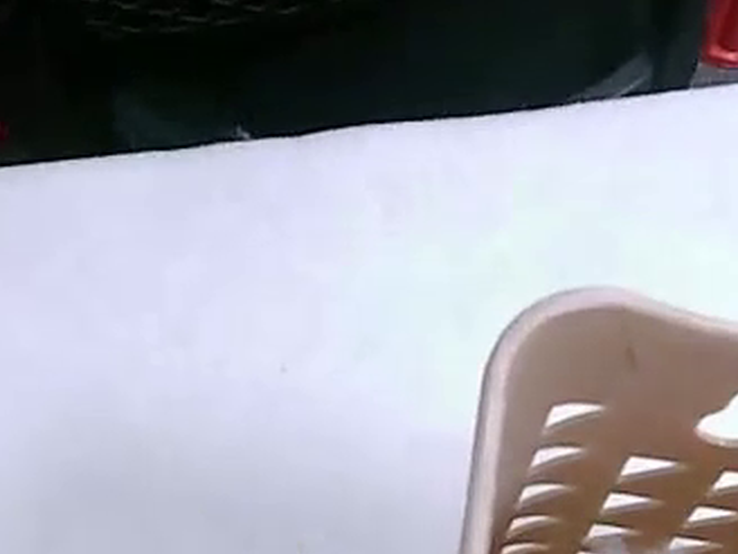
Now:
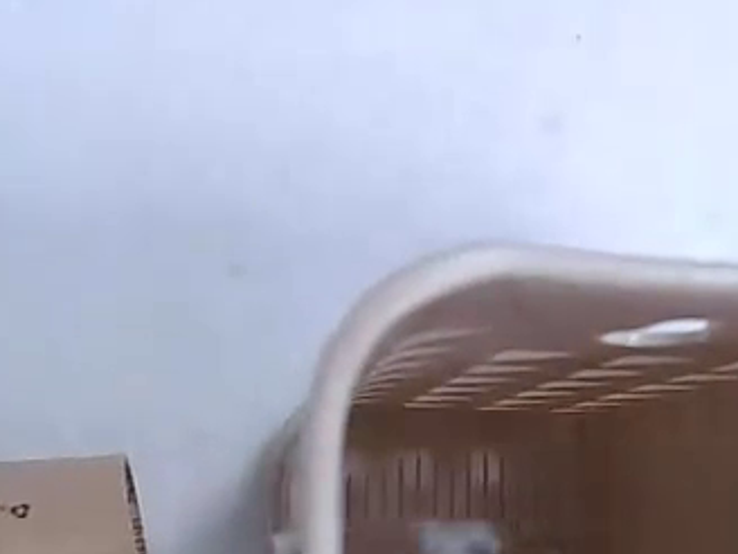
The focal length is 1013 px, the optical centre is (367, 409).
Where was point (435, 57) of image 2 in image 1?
hidden
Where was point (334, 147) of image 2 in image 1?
[426, 493]
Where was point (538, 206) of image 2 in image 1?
hidden
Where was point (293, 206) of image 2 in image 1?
[394, 545]
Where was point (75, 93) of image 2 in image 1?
[203, 462]
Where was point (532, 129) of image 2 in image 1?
hidden
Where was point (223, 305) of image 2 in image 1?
out of view
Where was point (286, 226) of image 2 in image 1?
out of view
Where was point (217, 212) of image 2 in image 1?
out of view
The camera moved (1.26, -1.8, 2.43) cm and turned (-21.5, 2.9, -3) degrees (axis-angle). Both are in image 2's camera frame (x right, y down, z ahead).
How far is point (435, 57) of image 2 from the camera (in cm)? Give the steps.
In image 1: hidden, so can't triangulate
Estimated depth: about 26.4 cm
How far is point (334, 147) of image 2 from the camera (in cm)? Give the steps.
In image 1: (426, 493)
Lens distortion: small
Corrected for the turn = (426, 493) rotated by (21.5, -2.9, 3) degrees = (381, 106)
Shift in x = 381 - 334 = 47 px
Pixels from centre = 381 - 367 = 14 px
Depth = (focal length * move right - pixels from centre * move ahead) / shift = (1013 * 1.26 - 14 * 2.43) / 47 = (1276.38 - 34.02) / 47 = 1242.36 / 47 = 26.4 cm
